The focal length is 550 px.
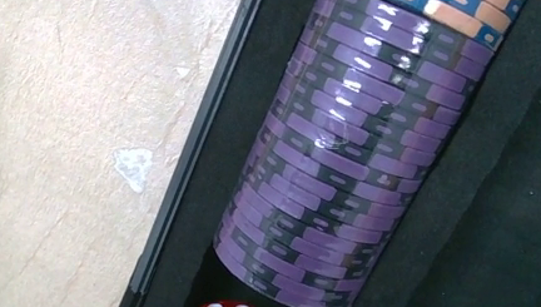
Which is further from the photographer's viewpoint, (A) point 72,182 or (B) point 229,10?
(A) point 72,182

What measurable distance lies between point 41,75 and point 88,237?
0.068 metres

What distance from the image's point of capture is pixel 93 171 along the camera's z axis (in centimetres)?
21.4

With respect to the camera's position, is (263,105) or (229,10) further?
(229,10)

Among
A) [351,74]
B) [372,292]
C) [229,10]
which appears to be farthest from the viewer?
[229,10]

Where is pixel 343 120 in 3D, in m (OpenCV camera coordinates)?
(0.015, -0.006, 0.113)

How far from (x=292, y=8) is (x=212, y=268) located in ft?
0.239

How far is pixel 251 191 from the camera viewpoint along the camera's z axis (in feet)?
0.412

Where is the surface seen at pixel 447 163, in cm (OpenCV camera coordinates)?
(3.9, 0.2, 12.3)

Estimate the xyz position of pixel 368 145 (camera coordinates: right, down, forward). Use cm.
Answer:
(2.0, -0.1, 11.3)

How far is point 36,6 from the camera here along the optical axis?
211 mm

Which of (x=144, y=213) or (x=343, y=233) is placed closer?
(x=343, y=233)

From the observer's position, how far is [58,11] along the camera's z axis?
0.683 ft

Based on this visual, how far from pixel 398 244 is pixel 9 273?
0.186m

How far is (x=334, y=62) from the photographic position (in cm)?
11.4

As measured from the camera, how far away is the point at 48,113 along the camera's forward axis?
0.709 ft

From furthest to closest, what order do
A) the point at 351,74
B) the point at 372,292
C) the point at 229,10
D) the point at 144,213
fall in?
the point at 144,213, the point at 229,10, the point at 372,292, the point at 351,74

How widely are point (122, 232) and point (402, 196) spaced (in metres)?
0.131

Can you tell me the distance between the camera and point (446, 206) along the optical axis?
12.5 cm

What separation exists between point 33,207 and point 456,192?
0.578ft

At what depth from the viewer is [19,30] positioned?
21.5cm

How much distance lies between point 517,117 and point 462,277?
5.0cm

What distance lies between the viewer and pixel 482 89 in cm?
11.9
